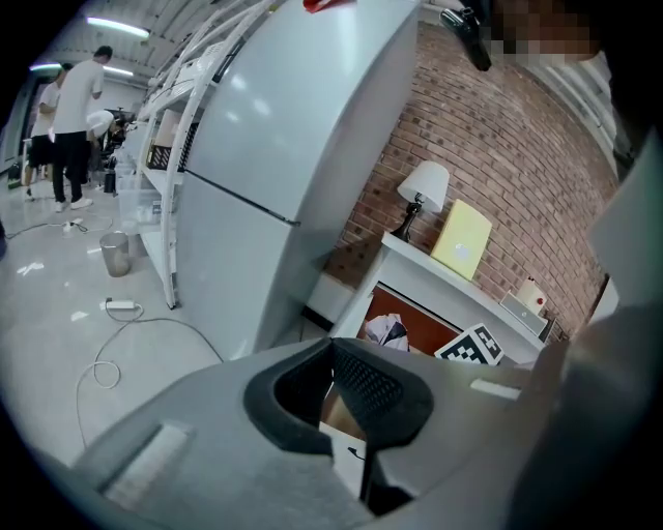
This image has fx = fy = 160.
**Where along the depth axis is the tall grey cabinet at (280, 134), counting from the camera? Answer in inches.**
Around 9.8 inches.

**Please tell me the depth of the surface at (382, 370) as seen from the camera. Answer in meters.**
The surface at (382, 370) sits about 0.064 meters away.

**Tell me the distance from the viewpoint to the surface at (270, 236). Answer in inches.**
Maybe 12.3 inches.

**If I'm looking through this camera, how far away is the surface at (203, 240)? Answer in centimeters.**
Its depth is about 39.1 centimeters.

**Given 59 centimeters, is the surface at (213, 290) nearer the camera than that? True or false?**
True.

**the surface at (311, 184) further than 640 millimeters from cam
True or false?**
False.

